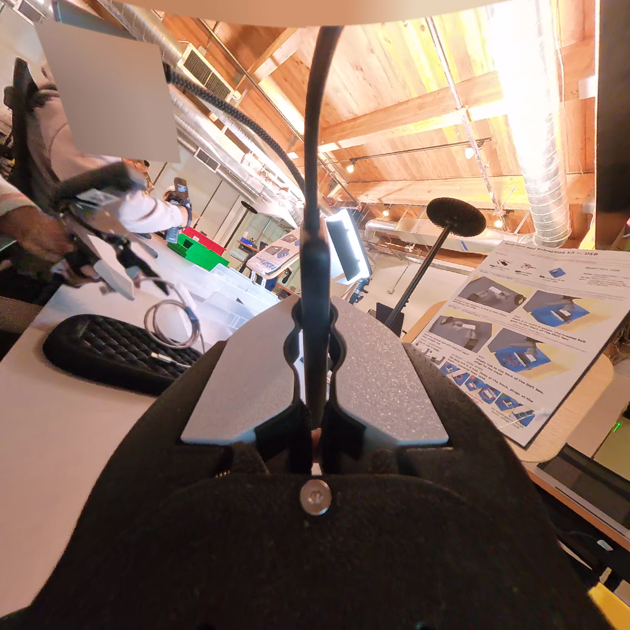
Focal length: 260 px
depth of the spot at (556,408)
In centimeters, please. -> 42.6
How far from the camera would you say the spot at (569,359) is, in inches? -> 17.9
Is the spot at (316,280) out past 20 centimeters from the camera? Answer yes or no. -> no
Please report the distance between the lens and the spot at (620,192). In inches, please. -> 71.6
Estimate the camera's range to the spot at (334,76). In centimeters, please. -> 329.3
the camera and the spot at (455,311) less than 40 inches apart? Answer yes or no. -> yes
